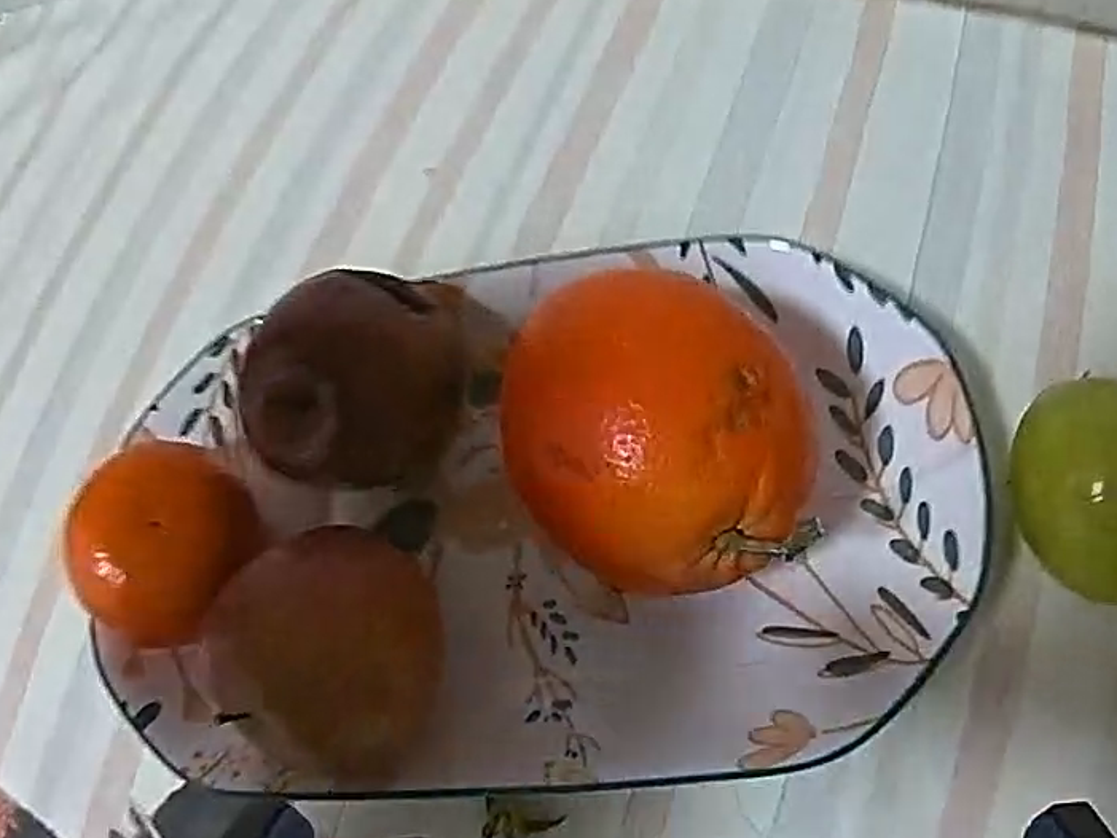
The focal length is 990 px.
Find the true width of the small orange near (657,422). Reply in plain English. Probably around 0.072 meters.
Distance of the small orange near (657,422) from the lens? Reply in plain English. Depth: 0.215 meters.
